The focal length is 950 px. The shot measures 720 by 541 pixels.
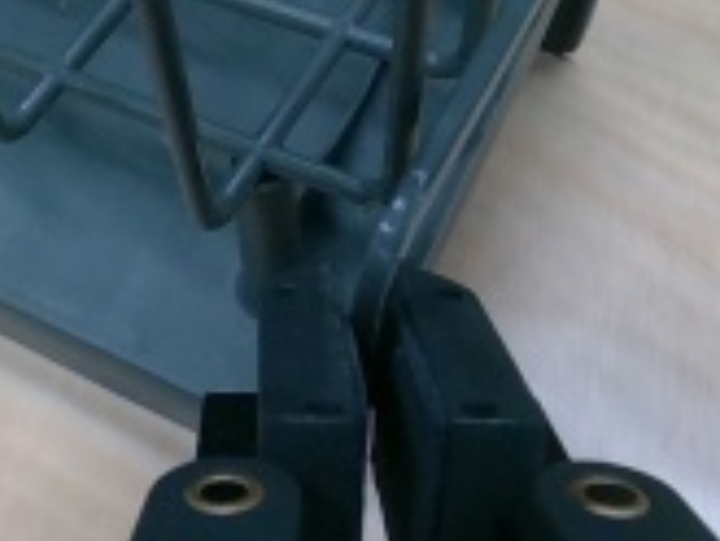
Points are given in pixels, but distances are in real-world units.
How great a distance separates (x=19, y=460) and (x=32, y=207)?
0.036m

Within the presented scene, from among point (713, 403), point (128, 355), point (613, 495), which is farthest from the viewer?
point (713, 403)

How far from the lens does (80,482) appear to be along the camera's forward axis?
0.130 meters

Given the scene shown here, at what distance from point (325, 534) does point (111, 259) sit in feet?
0.207

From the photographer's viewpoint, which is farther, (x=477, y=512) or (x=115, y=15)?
(x=115, y=15)

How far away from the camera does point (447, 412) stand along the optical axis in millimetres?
77

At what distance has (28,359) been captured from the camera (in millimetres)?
140

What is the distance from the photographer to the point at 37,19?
6.04 inches

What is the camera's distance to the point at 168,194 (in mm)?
134

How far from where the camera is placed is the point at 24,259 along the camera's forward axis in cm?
12.7

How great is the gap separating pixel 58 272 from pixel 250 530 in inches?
2.81

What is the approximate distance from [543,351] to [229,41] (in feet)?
0.222

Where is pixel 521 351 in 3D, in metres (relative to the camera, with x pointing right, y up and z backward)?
(0.024, -0.012, -0.144)

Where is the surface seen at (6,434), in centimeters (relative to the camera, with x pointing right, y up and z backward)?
(-5.2, -2.4, -13.3)

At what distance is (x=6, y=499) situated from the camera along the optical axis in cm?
12.9

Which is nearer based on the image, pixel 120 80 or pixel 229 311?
pixel 229 311

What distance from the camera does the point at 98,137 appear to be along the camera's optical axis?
5.52 inches

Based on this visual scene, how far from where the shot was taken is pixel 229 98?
5.55 inches

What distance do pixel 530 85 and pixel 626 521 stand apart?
0.114 meters

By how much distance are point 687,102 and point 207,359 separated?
0.100m

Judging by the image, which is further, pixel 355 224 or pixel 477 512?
pixel 355 224

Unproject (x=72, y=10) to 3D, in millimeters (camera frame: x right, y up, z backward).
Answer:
(-48, 43, -154)

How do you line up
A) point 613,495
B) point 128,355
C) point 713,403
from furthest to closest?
point 713,403 > point 128,355 > point 613,495
